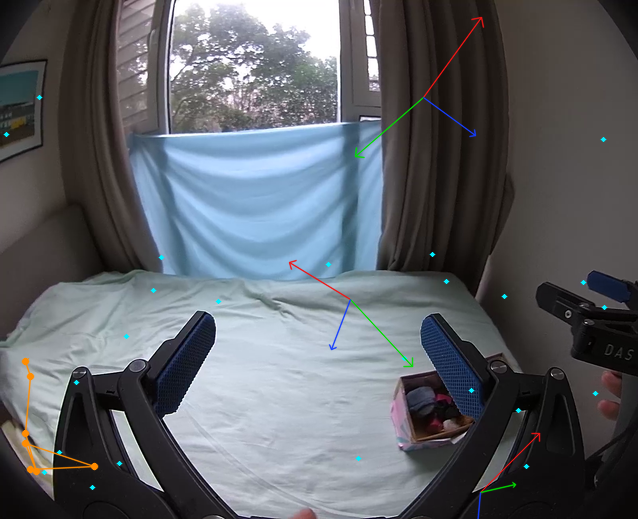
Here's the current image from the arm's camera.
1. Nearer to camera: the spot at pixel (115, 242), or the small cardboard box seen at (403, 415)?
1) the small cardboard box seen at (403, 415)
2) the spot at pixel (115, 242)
1
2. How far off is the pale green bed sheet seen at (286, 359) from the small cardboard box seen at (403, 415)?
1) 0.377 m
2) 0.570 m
1
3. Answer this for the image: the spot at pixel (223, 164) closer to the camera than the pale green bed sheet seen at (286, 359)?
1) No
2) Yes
1
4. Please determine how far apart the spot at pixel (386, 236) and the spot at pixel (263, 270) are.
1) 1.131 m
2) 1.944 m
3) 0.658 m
3
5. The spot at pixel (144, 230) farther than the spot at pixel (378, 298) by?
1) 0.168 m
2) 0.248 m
1
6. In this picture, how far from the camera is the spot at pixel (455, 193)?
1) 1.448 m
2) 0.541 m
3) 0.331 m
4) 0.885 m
4
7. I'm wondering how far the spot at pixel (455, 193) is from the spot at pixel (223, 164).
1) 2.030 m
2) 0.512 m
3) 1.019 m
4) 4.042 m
3
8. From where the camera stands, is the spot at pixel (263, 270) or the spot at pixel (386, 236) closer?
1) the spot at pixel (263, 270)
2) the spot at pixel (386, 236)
2
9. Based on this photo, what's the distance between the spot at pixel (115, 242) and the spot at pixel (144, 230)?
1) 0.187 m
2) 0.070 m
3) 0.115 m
1
